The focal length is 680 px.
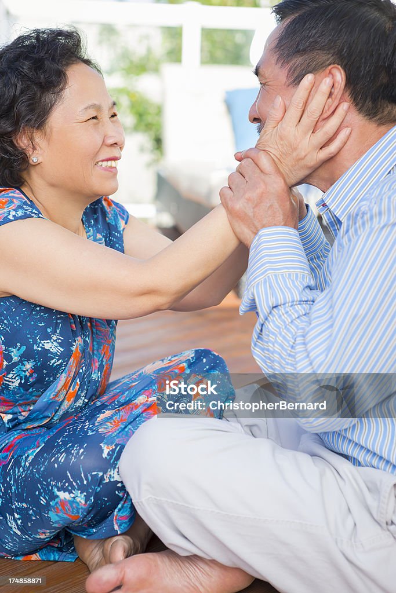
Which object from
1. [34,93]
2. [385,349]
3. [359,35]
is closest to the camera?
[385,349]

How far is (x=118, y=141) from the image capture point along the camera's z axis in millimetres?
1541

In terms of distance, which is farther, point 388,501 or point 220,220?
point 220,220

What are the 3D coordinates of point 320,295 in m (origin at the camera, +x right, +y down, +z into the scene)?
(0.21, 0.00, 1.13)

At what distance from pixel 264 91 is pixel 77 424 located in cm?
79

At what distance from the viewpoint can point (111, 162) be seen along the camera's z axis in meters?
1.55

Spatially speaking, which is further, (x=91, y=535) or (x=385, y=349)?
(x=91, y=535)

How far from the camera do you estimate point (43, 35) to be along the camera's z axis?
157 centimetres

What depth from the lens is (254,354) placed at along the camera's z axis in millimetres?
1196

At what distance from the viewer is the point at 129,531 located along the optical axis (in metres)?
1.40

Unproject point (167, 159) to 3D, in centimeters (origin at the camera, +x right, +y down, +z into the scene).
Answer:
(-24, -110, 542)

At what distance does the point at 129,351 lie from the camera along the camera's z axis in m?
2.97

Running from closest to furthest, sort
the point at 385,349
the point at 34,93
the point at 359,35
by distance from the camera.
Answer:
the point at 385,349 → the point at 359,35 → the point at 34,93

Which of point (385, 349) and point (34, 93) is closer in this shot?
point (385, 349)

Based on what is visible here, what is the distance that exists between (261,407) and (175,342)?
159 cm

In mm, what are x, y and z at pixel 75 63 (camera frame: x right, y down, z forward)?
(-277, -528, 1536)

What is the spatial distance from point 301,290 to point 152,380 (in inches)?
23.0

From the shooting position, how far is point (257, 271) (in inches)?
46.3

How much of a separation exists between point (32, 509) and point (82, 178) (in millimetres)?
712

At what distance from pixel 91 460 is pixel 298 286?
544 millimetres

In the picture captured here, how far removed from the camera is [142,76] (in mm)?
6059

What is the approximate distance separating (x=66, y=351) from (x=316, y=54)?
31.4 inches

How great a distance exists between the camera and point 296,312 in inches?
44.4
